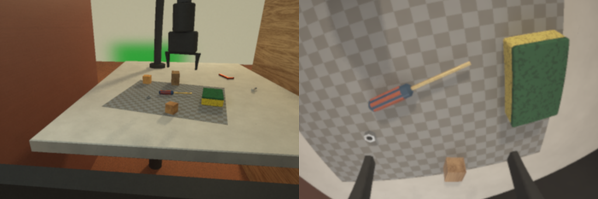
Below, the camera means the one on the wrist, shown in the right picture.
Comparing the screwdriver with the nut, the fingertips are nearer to the screwdriver.
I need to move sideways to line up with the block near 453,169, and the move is 3 centimeters right.
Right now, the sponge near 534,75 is 11 centimeters from the gripper tips.
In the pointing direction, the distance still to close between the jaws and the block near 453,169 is 7 centimeters.
